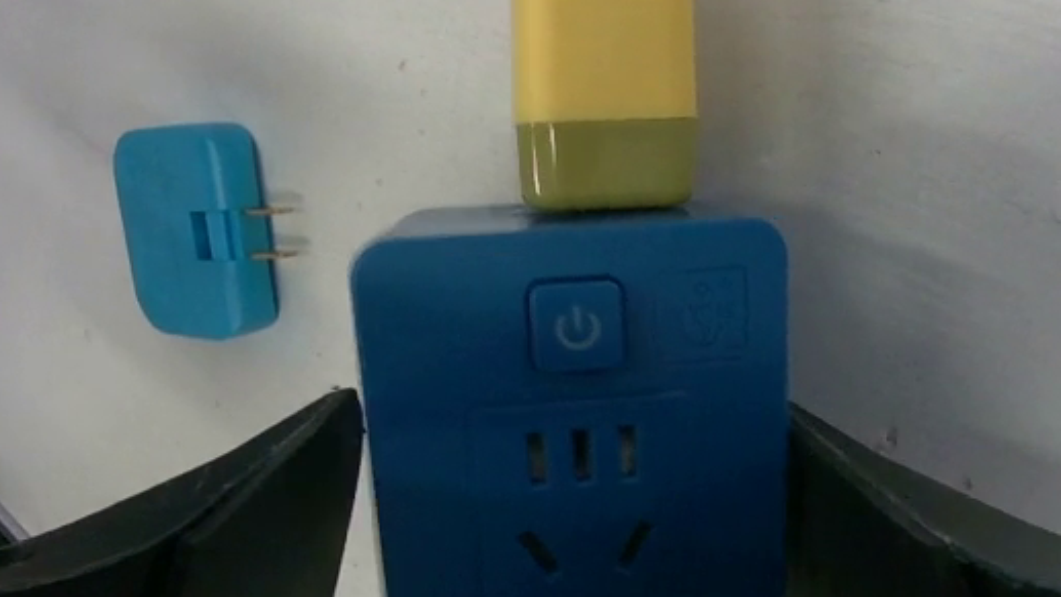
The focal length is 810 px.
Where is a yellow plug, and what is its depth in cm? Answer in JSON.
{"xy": [606, 107], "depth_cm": 11.7}
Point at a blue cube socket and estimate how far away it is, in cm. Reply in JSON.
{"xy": [577, 419], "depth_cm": 10.7}
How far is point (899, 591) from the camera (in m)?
0.08
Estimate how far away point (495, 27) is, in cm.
18.2
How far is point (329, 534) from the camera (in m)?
0.12
